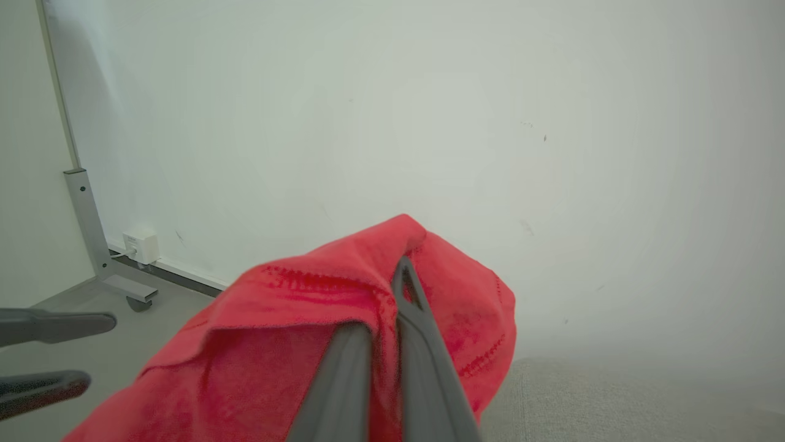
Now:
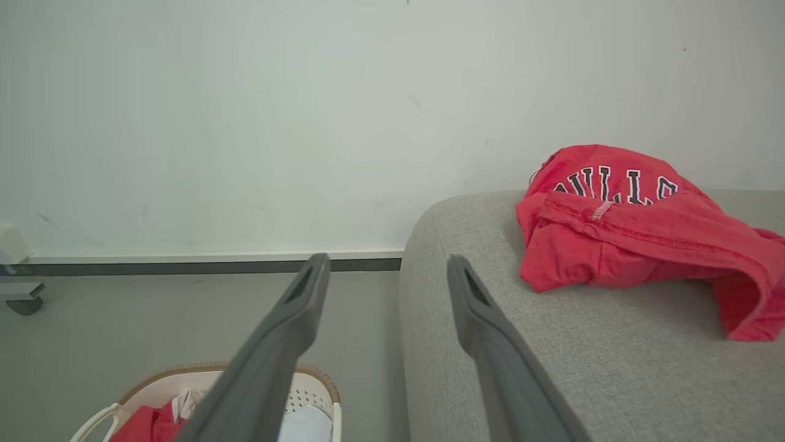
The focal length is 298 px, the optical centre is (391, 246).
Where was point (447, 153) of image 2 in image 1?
[550, 288]
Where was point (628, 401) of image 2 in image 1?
out of view
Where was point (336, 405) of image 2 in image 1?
out of view
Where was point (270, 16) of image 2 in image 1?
[409, 132]
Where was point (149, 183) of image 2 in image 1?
[267, 236]
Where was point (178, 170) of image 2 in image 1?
[292, 233]
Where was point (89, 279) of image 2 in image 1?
[194, 293]
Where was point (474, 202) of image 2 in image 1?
[574, 385]
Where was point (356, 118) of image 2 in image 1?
[462, 232]
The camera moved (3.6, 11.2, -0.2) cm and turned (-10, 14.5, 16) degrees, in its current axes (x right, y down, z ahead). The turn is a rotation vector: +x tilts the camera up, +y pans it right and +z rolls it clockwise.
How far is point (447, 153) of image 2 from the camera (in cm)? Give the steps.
In image 1: (550, 288)
Lens distortion: small
Without the rotation = (550, 288) rotated by (10, -14.5, -16) degrees = (462, 203)
Parallax in y = 203 - 153 = 50 px
Pixels from centre = 203 - 246 = -43 px
Depth = (focal length * move down - pixels from centre * move ahead) / parallax = (298 * 11.2 - (-43) * (-0.2)) / 50 = (3337.6 - 8.6) / 50 = 3329 / 50 = 66.6 cm
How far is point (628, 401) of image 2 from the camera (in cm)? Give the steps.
In image 1: out of view, so can't triangulate
Depth: about 18.4 cm
